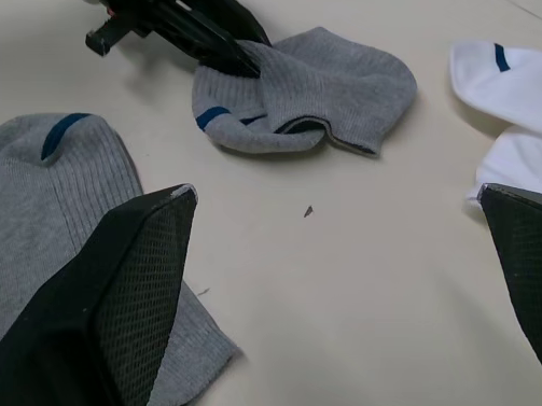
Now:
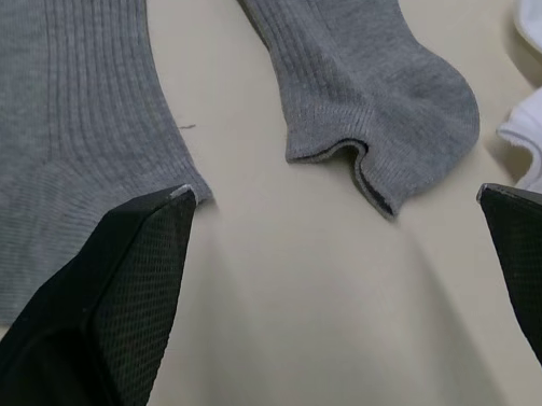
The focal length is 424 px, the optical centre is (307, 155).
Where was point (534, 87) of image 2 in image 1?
[493, 140]
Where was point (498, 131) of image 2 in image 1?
[468, 199]
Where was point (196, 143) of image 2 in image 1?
[213, 305]
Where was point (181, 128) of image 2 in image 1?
[197, 296]
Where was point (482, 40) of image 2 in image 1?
[432, 114]
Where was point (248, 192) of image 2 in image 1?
[266, 334]
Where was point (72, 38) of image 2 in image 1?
hidden
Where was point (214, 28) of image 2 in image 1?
[203, 197]
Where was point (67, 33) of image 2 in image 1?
hidden
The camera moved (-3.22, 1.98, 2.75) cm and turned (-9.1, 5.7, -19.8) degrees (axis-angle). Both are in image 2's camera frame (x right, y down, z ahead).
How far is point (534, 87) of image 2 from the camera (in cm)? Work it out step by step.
Same point in image 1: (493, 140)
Lens distortion: small
Corrected for the turn = (493, 140) rotated by (9.1, -5.7, 19.8) degrees = (452, 130)
Parallax in x = 452 - 534 = -82 px
Pixels from centre = 452 - 307 = 145 px
Depth = (focal length * move right - pixels from centre * move ahead) / parallax = (424 * (-3.22) - 145 * 2.75) / (-82) = (-1365.28 - 398.75) / (-82) = -1764.03 / (-82) = 21.5 cm
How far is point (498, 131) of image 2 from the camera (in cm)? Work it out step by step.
Same point in image 1: (468, 199)
Lens distortion: small
Corrected for the turn = (468, 199) rotated by (9.1, -5.7, 19.8) degrees = (408, 175)
Parallax in x = 408 - 498 = -90 px
Pixels from centre = 408 - 307 = 101 px
Depth = (focal length * move right - pixels from centre * move ahead) / parallax = (424 * (-3.22) - 101 * 2.75) / (-90) = (-1365.28 - 277.75) / (-90) = -1643.03 / (-90) = 18.3 cm
